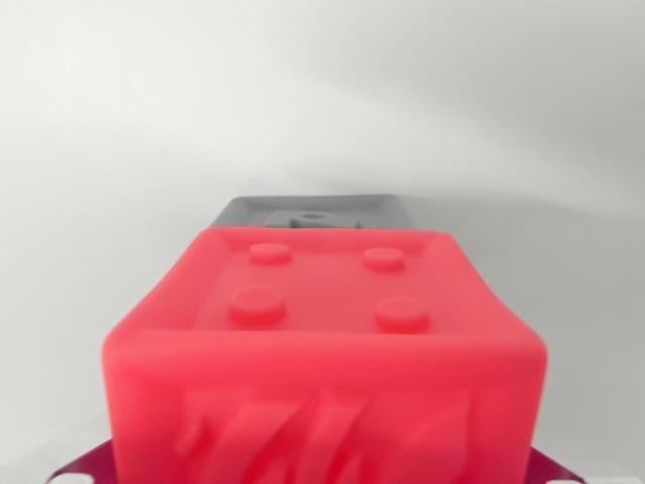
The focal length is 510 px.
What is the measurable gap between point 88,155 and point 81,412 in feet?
0.32

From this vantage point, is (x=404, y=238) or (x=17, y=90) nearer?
(x=404, y=238)

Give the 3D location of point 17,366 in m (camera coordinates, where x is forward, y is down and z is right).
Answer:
(0.185, 0.044, -0.113)

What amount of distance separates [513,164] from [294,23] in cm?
8.0

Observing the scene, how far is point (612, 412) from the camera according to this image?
18.8cm

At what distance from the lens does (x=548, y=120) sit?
0.16 meters

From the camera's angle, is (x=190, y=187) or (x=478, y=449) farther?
(x=190, y=187)

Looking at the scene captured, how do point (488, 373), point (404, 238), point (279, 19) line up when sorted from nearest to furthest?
point (488, 373), point (404, 238), point (279, 19)

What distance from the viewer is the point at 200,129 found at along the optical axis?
161mm

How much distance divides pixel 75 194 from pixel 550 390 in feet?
0.58

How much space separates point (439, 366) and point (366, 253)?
31mm

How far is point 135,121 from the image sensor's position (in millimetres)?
160

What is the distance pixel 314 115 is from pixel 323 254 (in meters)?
0.08

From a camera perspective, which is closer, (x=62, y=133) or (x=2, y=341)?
(x=62, y=133)

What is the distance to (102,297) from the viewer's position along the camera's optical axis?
0.582 ft

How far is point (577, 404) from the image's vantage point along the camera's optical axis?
0.616 feet

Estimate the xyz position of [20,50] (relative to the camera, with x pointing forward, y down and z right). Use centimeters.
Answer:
(15.4, -5.8, -9.3)

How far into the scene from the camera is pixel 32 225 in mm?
170

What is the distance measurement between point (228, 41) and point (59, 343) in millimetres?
120

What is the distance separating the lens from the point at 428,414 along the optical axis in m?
0.07

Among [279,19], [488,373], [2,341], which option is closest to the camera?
[488,373]

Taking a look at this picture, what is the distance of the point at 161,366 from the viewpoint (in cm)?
6.4

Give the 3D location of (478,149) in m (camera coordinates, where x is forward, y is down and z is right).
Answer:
(0.162, -0.030, 0.047)
